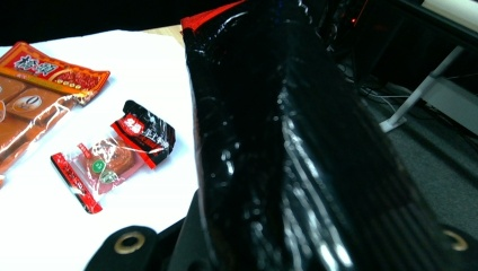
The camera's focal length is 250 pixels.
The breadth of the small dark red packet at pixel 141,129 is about 5.7 centimetres.
